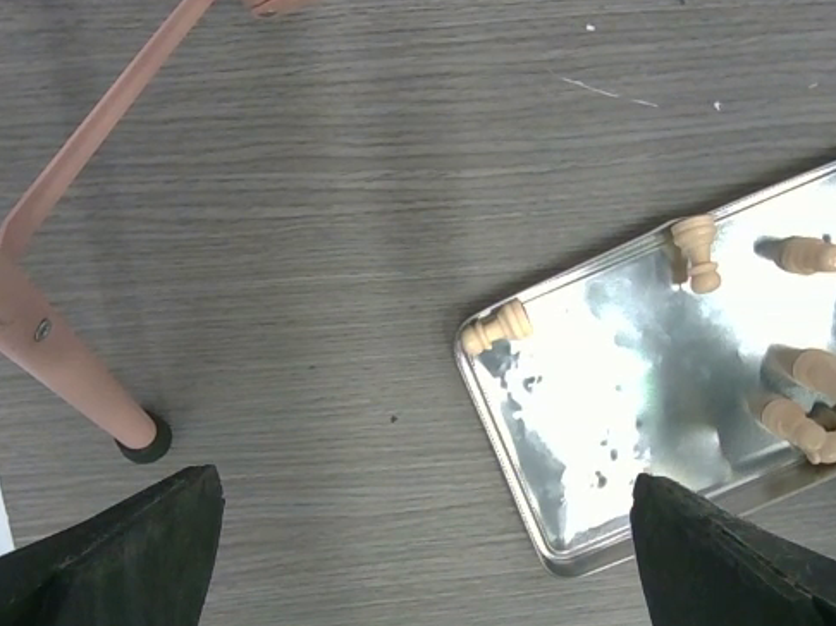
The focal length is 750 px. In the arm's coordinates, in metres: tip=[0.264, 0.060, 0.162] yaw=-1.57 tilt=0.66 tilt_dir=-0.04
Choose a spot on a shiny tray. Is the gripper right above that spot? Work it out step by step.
Shiny tray: pixel (616, 398)
Spot straight below the gripper: (414, 357)
Error right in the picture ≈ 0.082 m
Error up in the picture ≈ -0.017 m
Picture right, in the arm's axes = (cos(yaw), sin(yaw)) = (cos(-1.57), sin(-1.57)) = (0.001, -1.000)
Picture up, in the arm's axes = (-sin(yaw), cos(yaw)) = (1.000, 0.001)
Move = error right × picture right + error up × picture up = 0.082 × (0.001, -1.000) + (-0.017) × (1.000, 0.001) = (-0.017, -0.082) m
Goal = tip + move = (0.264, 0.060) + (-0.017, -0.082) = (0.247, -0.022) m
Distance to move = √((-0.017)² + (-0.082)²) = 0.084 m
Lined up (within 0.02 m)? 0.084 ≥ 0.02, so no
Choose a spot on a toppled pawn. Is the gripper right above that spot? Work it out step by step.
Toppled pawn: pixel (504, 325)
Spot straight below the gripper: (414, 357)
Error right in the picture ≈ 0.034 m
Error up in the picture ≈ 0.014 m
Picture right, in the arm's axes = (cos(yaw), sin(yaw)) = (cos(-1.57), sin(-1.57)) = (0.001, -1.000)
Picture up, in the arm's axes = (-sin(yaw), cos(yaw)) = (1.000, 0.001)
Move = error right × picture right + error up × picture up = 0.034 × (0.001, -1.000) + 0.014 × (1.000, 0.001) = (0.014, -0.034) m
Goal = tip + move = (0.264, 0.060) + (0.014, -0.034) = (0.278, 0.026) m
Distance to move = √(0.014² + (-0.034)²) = 0.037 m
Lined up (within 0.02 m)? 0.037 ≥ 0.02, so no
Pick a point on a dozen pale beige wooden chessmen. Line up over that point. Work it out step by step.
Dozen pale beige wooden chessmen: pixel (692, 231)
Spot straight below the gripper: (414, 357)
Error right in the picture ≈ 0.101 m
Error up in the picture ≈ 0.050 m
Picture right, in the arm's axes = (cos(yaw), sin(yaw)) = (cos(-1.57), sin(-1.57)) = (0.001, -1.000)
Picture up, in the arm's axes = (-sin(yaw), cos(yaw)) = (1.000, 0.001)
Move = error right × picture right + error up × picture up = 0.101 × (0.001, -1.000) + 0.050 × (1.000, 0.001) = (0.050, -0.101) m
Goal = tip + move = (0.264, 0.060) + (0.050, -0.101) = (0.314, -0.041) m
Distance to move = √(0.050² + (-0.101)²) = 0.113 m
Already lined up (within 0.02 m)? 0.113 ≥ 0.02, so no
